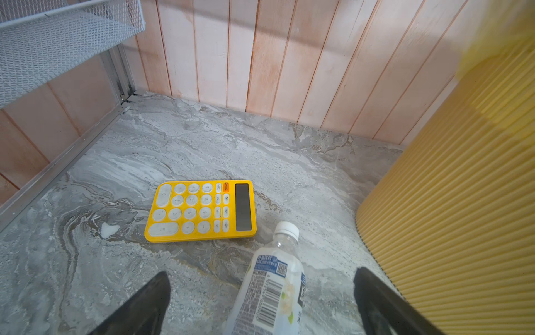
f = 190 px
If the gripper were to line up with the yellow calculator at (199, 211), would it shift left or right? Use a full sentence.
To grasp the yellow calculator at (199, 211), the jaws have to slide left.
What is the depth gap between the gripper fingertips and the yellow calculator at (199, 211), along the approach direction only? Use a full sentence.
Along the tool axis, the yellow calculator at (199, 211) sits beyond the tool tip by 13.9 cm.
